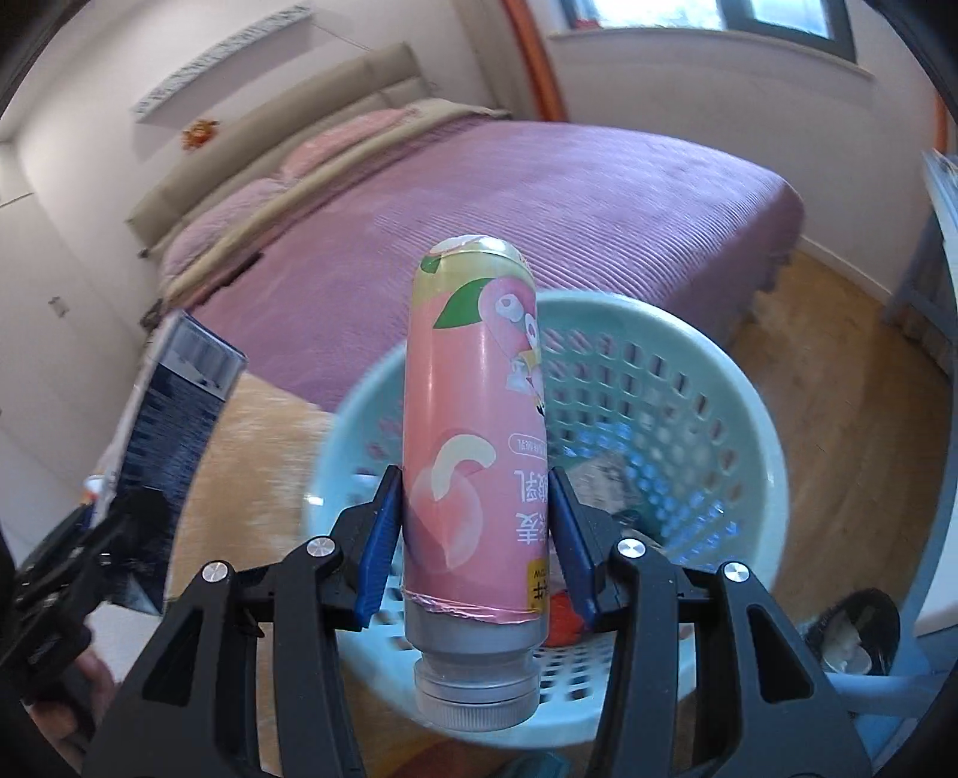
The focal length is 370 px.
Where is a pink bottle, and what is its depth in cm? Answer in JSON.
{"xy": [473, 431], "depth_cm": 10.4}
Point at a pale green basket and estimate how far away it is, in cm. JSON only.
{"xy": [736, 389], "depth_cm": 16.2}
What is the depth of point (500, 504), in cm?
9.8
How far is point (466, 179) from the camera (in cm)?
92.8
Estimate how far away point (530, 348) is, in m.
0.123
